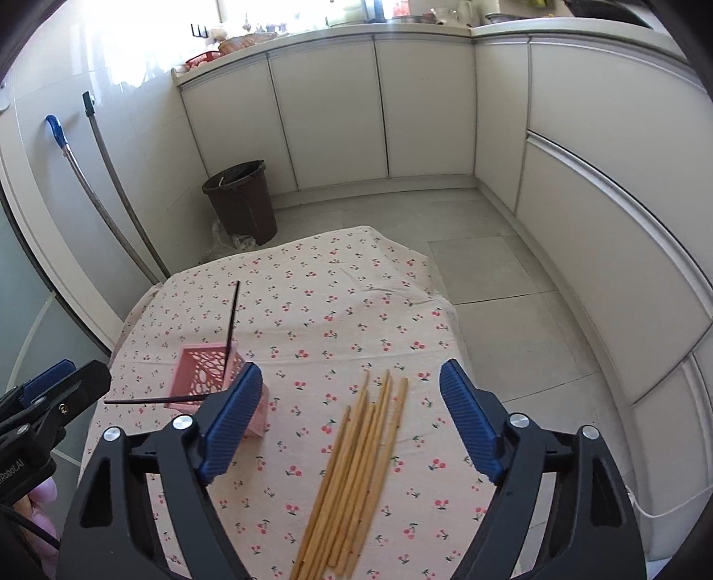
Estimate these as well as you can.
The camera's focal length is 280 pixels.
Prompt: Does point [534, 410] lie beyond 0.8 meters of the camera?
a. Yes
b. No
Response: b. No

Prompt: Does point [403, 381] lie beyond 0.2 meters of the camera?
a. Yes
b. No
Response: a. Yes

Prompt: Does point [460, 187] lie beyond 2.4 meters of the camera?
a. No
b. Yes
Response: a. No

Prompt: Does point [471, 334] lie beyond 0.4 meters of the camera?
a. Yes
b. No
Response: a. Yes

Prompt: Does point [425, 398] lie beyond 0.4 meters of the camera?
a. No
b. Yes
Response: a. No

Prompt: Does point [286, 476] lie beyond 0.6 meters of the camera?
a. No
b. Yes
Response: a. No

